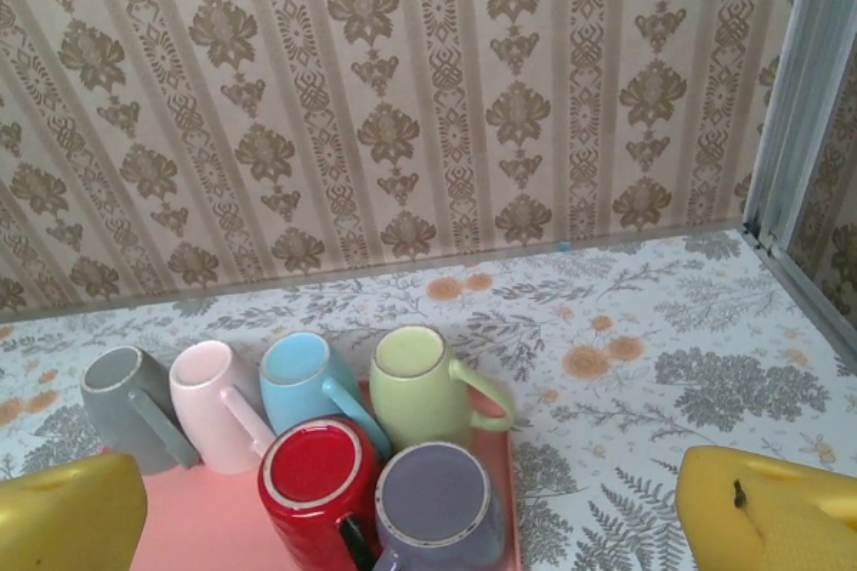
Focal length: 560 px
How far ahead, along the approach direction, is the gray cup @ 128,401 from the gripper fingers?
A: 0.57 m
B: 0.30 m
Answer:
B
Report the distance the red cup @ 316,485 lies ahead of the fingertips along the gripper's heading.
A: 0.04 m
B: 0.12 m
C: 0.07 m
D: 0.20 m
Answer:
D
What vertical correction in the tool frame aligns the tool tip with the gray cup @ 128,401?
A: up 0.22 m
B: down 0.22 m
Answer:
B
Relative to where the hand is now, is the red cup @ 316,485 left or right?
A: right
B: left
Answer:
B
